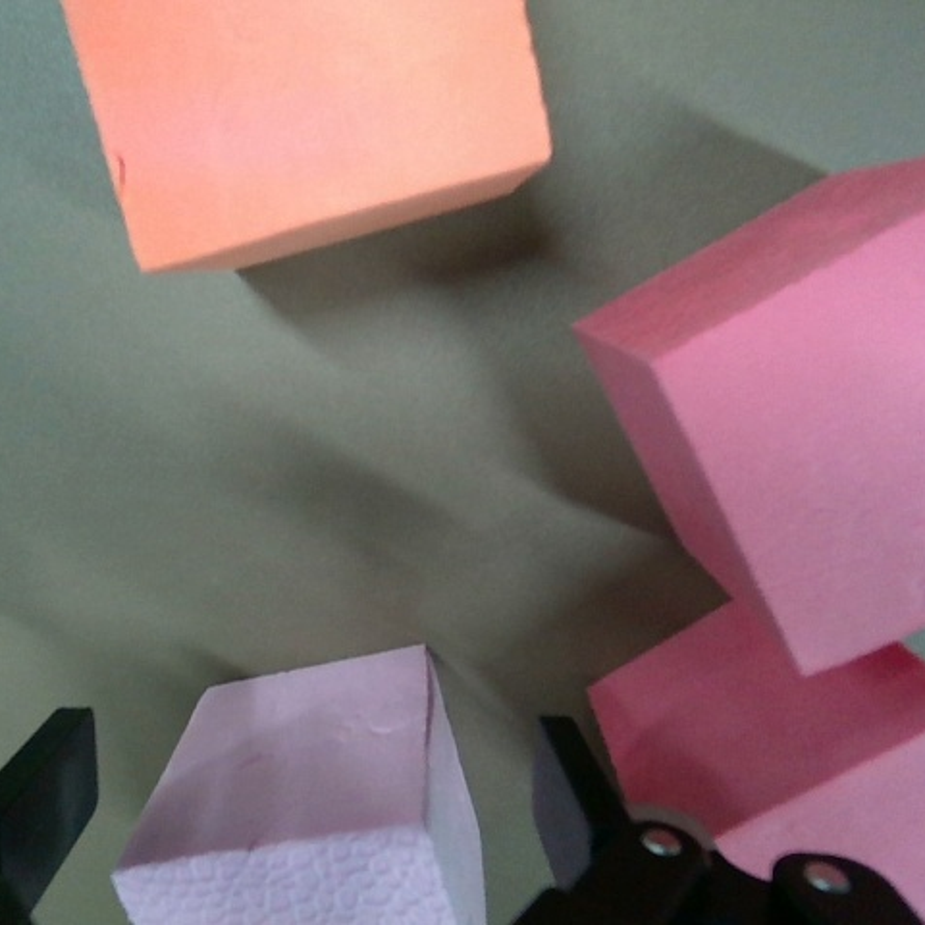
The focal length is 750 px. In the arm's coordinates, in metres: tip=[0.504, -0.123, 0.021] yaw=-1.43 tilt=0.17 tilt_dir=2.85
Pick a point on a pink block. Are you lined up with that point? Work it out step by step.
Pink block: at (311, 800)
Going straight down, the gripper lands at: (315, 753)
Offset right in the image ≈ 0.003 m
Offset up in the image ≈ 0.007 m (measured parallel to the ground, though from here the point appears below the landing spot)
Image right, in the arm's axes = (cos(yaw), sin(yaw)) = (cos(-1.43), sin(-1.43)) = (0.140, -0.990)
Image up, in the arm's axes = (-sin(yaw), cos(yaw)) = (0.990, 0.140)
Move = offset right × image right + offset up × image up = 0.003 × (0.140, -0.990) + 0.007 × (0.990, 0.140) = (0.007, -0.002) m
New position = tip + move = (0.504, -0.123) + (0.007, -0.002) = (0.511, -0.125) m
Length of the move = √(0.007² + (-0.002)²) = 0.007 m
Lined up (within 0.02 m)? 0.007 < 0.02, so yes
